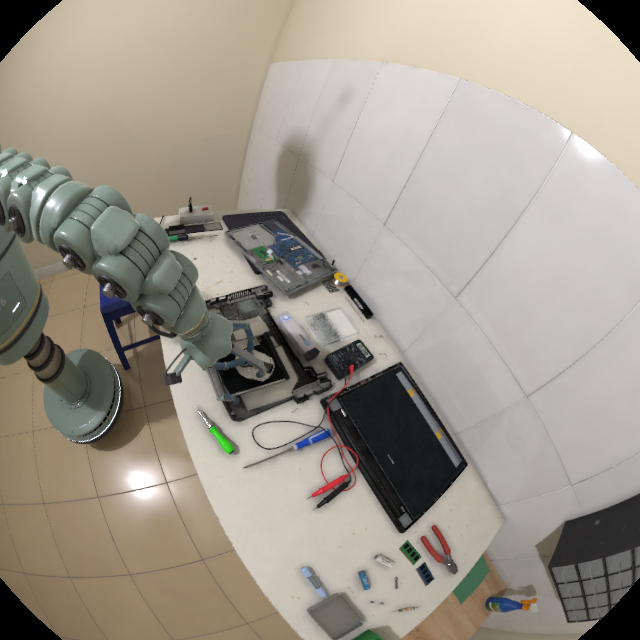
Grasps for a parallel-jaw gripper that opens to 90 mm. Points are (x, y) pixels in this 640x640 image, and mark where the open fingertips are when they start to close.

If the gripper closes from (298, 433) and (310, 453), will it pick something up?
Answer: Yes

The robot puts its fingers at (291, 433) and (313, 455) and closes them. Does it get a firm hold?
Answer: Yes

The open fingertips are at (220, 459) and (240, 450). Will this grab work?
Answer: No

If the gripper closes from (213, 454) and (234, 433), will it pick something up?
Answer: Yes

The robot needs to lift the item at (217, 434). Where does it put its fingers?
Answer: [[200, 437], [232, 431]]

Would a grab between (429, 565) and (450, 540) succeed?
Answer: Yes

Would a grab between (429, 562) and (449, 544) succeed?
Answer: Yes

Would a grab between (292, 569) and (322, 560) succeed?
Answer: No

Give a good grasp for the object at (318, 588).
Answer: [[304, 590], [327, 580]]

